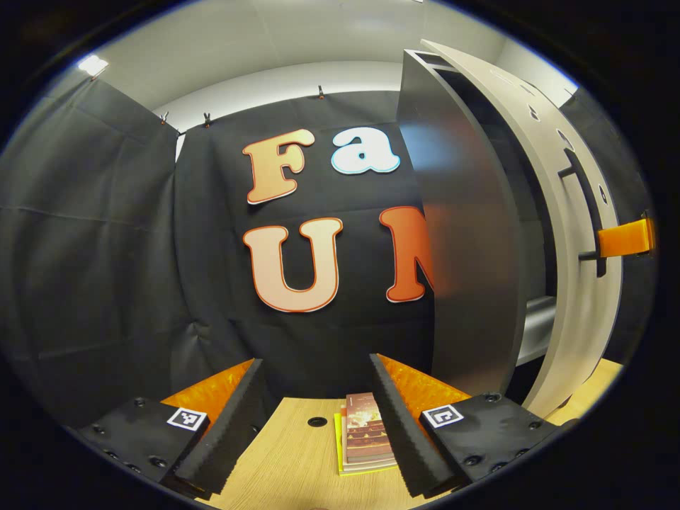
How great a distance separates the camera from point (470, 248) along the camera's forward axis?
0.34 metres

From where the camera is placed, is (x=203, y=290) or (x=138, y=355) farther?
(x=203, y=290)

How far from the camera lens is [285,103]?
0.77m

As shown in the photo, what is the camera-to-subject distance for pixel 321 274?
0.70m

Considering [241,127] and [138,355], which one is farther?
[241,127]

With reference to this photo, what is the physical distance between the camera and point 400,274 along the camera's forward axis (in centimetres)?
68.3

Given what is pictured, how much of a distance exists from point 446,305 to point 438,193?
11.11 inches

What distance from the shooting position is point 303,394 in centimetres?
68.5

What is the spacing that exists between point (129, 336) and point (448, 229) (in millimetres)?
870

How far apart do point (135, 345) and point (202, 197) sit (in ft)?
2.09

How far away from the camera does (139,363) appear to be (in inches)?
15.15

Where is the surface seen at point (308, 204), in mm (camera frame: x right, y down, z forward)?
(-101, -190, 724)

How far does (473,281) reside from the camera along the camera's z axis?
13.22 inches

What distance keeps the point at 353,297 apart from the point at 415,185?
18.67 inches

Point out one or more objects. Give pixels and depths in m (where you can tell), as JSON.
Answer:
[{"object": "inner shelf", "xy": [538, 312]}, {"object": "black handle", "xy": [591, 201]}, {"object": "wooden table", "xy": [286, 467]}, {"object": "grey cabinet", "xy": [464, 248], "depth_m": 0.361}]

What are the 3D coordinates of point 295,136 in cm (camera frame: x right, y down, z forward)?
(-16.0, -52.0, 75.0)

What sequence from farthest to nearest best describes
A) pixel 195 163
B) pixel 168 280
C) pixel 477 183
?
pixel 195 163
pixel 168 280
pixel 477 183

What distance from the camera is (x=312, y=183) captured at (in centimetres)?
73.3
